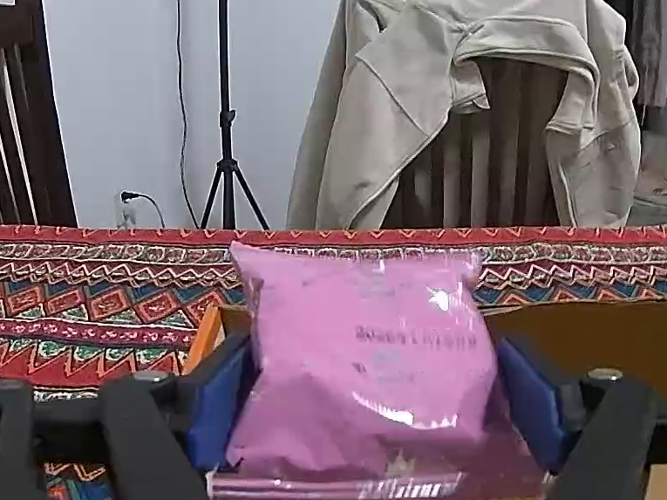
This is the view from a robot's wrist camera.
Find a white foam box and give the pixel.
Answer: This image doesn't seem to have a white foam box in it.
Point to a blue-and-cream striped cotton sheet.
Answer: I can't spot any blue-and-cream striped cotton sheet.
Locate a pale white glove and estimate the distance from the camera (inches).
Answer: I can't tell, because I don't see any pale white glove.
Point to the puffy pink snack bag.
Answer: (365, 359)
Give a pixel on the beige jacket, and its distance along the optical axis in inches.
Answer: (474, 92), 41.7 inches
